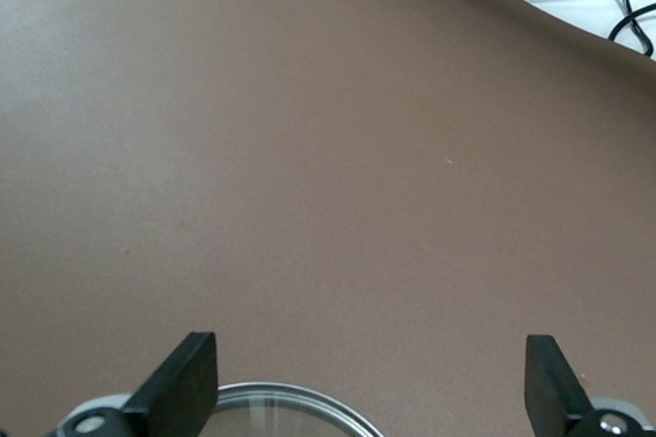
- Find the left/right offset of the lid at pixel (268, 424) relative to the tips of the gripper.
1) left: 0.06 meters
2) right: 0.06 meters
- 1
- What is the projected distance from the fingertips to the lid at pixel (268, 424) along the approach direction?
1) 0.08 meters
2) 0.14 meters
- 1
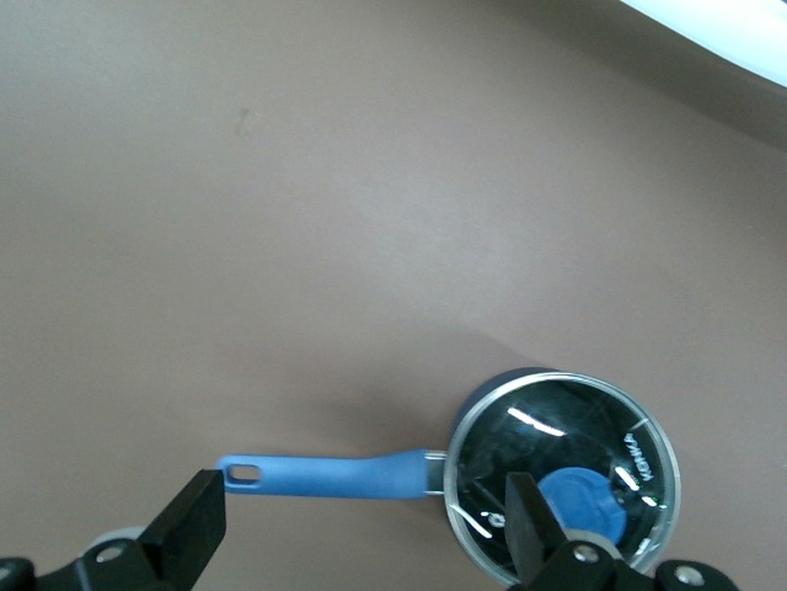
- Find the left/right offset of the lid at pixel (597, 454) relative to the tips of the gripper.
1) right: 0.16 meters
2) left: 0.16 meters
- 1
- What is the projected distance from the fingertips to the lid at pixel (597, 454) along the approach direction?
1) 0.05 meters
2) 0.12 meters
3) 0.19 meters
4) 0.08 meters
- 3
